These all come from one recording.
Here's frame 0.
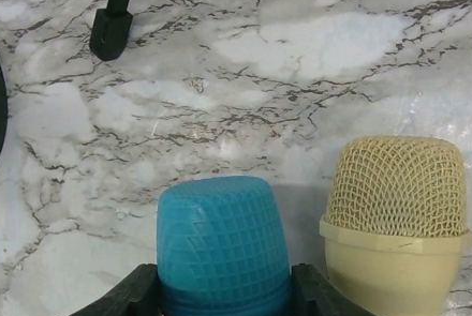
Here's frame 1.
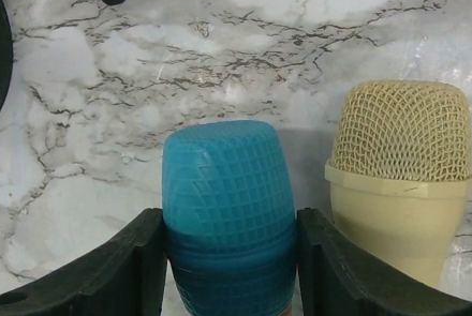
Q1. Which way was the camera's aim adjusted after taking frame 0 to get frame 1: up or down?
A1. down

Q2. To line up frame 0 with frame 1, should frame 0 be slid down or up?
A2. up

